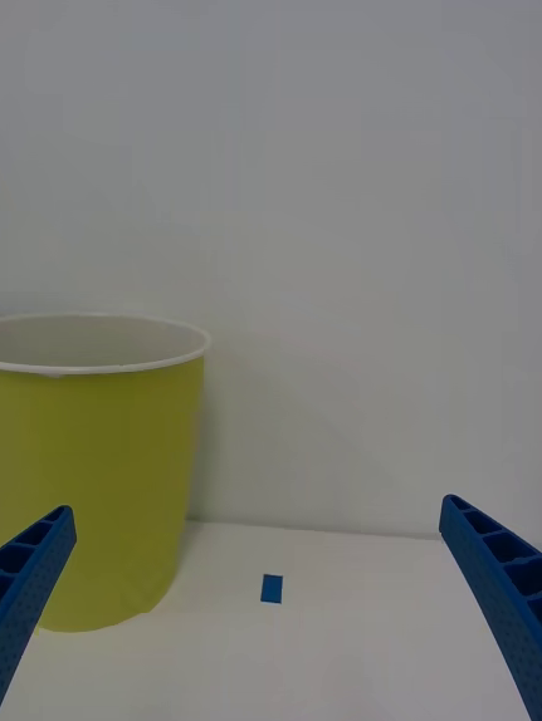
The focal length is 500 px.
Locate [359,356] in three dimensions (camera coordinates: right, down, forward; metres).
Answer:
(0.091, -0.004, 0.517)

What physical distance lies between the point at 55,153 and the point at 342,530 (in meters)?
0.498

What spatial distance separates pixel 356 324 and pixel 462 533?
0.393 metres

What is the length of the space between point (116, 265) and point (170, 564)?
0.293m

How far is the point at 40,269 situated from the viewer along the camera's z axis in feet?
1.625

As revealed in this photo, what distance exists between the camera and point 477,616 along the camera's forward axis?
450 millimetres

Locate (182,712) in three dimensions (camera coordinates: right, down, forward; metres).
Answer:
(-0.060, 0.242, 0.326)

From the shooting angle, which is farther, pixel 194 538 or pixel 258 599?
pixel 194 538

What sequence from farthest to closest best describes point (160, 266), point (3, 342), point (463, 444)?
point (463, 444) > point (160, 266) > point (3, 342)

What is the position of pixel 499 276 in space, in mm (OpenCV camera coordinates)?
(226, -83, 496)

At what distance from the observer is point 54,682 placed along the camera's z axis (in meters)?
0.337

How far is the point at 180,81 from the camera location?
1.479 ft

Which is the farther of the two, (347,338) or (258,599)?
(347,338)

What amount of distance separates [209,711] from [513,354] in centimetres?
42.7

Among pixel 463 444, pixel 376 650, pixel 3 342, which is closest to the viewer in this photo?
pixel 376 650

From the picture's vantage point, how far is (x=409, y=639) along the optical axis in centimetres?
41.2

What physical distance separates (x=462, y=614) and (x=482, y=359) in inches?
9.78

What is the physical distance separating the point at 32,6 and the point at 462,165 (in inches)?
16.37

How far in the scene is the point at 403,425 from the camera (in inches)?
21.09

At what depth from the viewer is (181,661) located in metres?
0.367

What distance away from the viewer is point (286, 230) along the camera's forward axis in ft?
1.589

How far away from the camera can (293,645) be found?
0.394 meters
